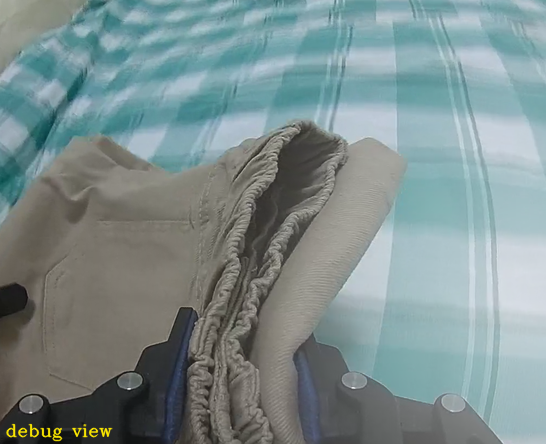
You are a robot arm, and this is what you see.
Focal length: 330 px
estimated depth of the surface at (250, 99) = 0.472 m
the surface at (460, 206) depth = 0.281 m
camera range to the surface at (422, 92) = 0.380 m
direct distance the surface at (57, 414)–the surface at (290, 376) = 0.062 m
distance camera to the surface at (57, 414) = 0.058 m
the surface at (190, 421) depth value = 0.075 m
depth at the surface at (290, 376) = 0.084 m
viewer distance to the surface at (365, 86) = 0.413 m
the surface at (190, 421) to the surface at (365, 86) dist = 0.438 m
